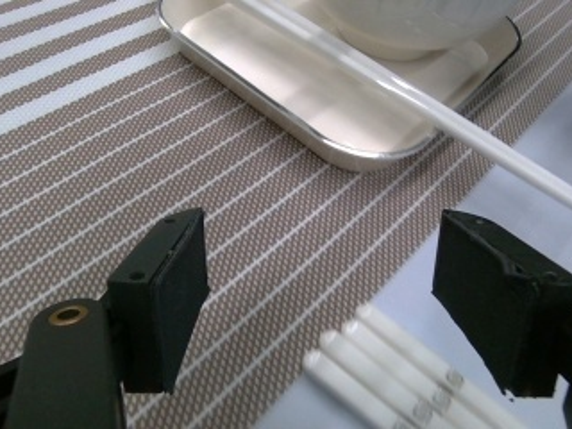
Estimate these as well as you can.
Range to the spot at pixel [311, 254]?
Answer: around 144 mm
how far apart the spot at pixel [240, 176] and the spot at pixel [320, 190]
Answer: around 34 mm
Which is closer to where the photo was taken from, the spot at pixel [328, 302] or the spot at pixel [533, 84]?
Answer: the spot at pixel [328, 302]
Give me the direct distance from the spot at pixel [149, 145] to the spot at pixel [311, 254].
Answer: around 83 mm
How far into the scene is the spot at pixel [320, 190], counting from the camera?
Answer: around 160 mm
